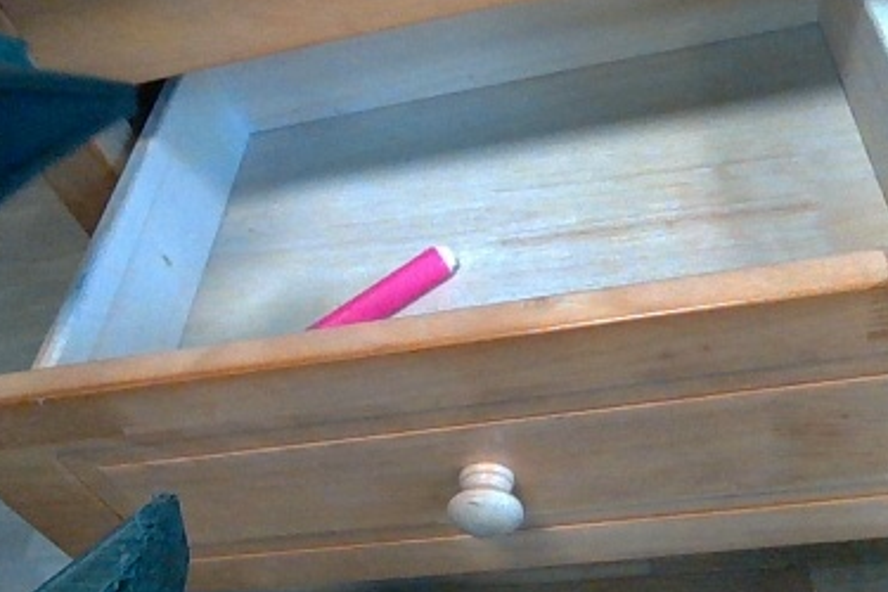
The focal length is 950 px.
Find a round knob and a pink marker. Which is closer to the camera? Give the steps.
Round knob: pixel (484, 510), depth ≈ 30.4 cm
Pink marker: pixel (406, 285), depth ≈ 43.0 cm
Comparison: 30.4 < 43.0
Answer: round knob
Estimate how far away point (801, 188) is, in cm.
41.8
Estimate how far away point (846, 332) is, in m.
0.257
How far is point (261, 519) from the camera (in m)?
0.348
